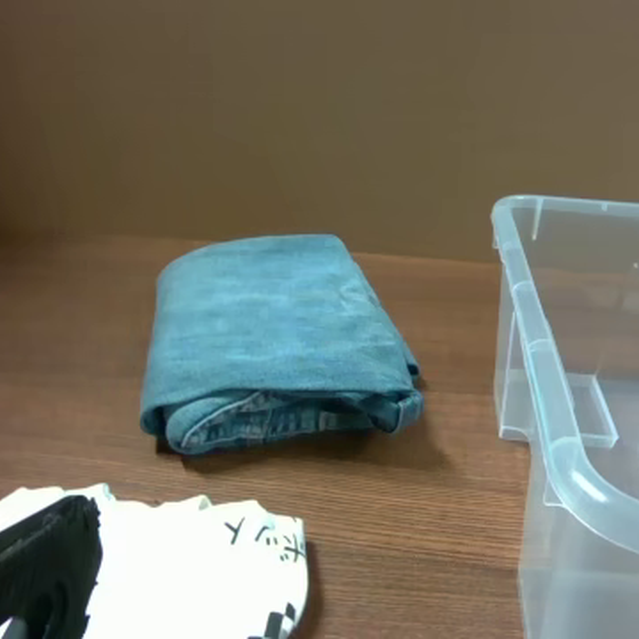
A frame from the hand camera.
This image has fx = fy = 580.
From the jaws, how far left or right is the white printed cloth at (167,551)?
left 9.4 cm
Give the depth of the white printed cloth at (167,551) relative to the camera.
25.1 cm
Estimate the vertical offset, in the tool frame, from the end-effector axis to the white printed cloth at (167,551).
down 12.9 cm
